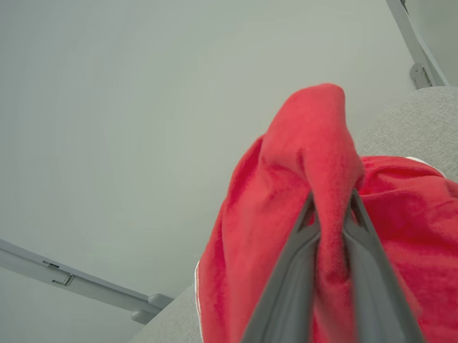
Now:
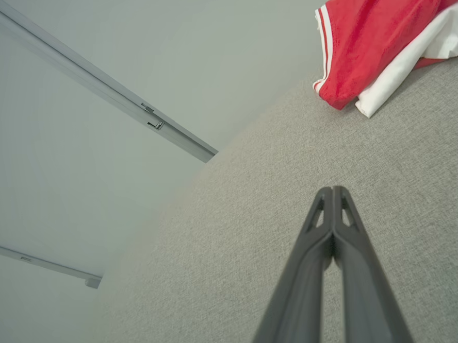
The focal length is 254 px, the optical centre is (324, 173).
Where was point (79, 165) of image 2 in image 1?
out of view
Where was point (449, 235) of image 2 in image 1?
out of view
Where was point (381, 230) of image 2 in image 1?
out of view
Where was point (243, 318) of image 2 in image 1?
out of view
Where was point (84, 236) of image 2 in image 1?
out of view
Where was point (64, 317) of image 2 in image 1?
out of view
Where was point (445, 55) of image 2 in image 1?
out of view
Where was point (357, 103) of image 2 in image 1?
out of view
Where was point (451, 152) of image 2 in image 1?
out of view
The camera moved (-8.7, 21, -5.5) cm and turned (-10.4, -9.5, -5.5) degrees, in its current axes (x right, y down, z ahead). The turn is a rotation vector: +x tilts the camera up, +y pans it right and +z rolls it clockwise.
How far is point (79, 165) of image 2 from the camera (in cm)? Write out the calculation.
Match in image 1: out of view, so can't triangulate
Depth by eye ≈ 75.8 cm
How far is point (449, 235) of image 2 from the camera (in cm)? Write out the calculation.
Match in image 1: out of view, so can't triangulate
Depth by eye ≈ 14.5 cm
